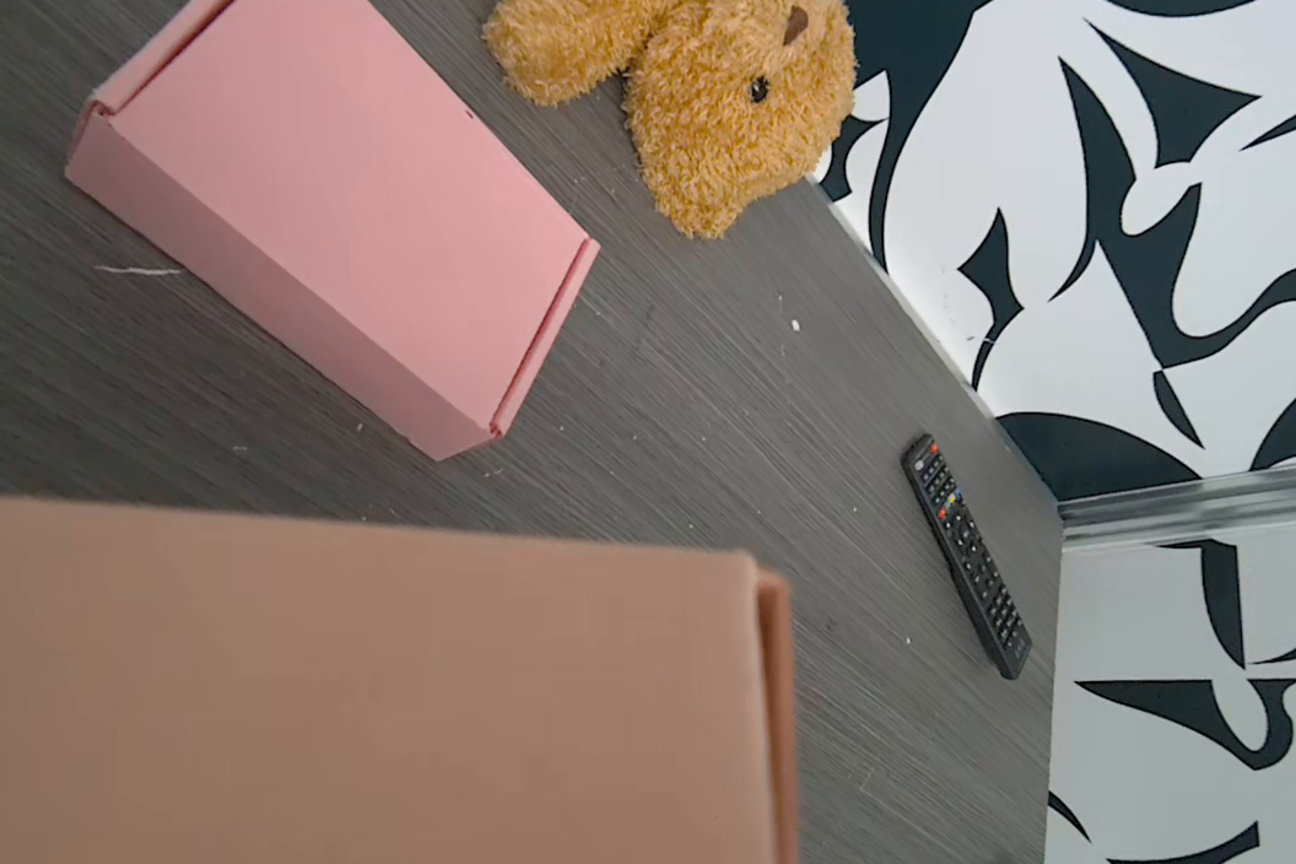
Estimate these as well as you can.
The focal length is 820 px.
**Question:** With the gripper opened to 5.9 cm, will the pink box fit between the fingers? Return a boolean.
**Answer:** False

